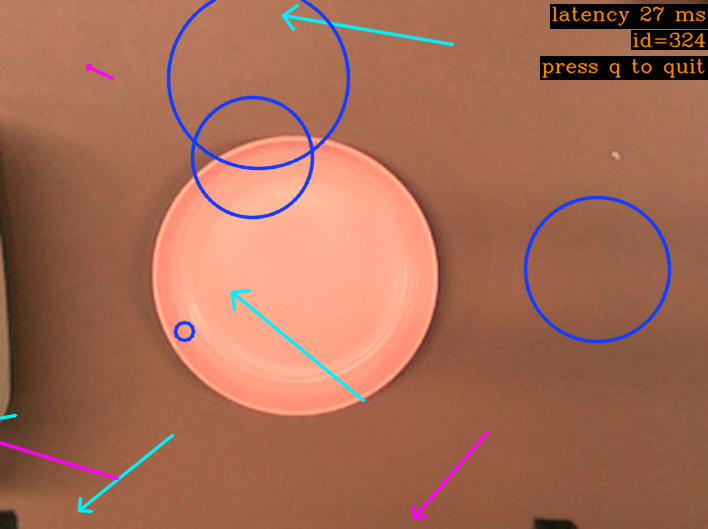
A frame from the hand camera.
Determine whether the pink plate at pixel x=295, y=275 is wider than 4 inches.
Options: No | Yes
Yes
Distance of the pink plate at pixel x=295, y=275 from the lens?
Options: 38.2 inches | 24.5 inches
24.5 inches
